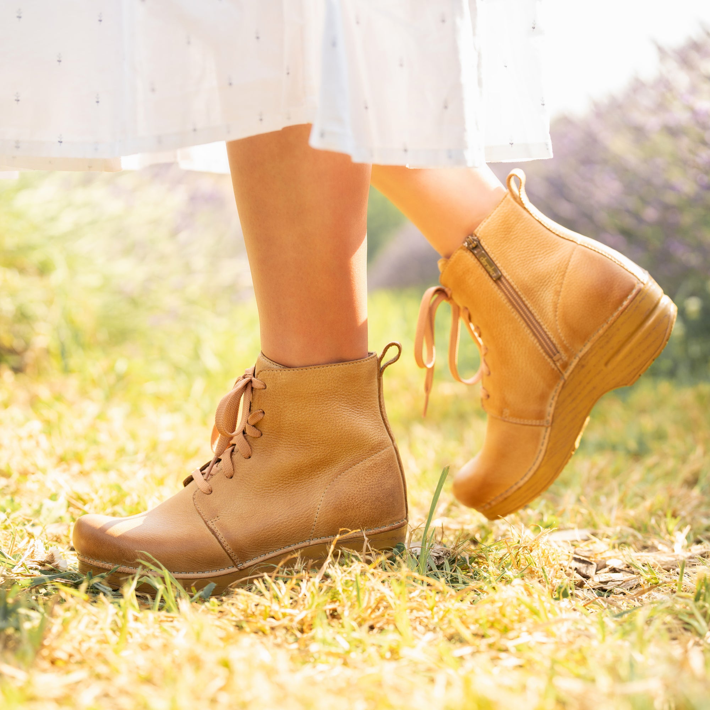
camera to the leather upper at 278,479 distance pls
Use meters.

0.79

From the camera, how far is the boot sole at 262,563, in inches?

31

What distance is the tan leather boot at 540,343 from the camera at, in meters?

0.87

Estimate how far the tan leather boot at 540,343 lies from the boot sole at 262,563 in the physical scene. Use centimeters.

31

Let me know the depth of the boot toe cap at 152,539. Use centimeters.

78

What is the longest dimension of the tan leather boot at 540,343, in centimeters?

30

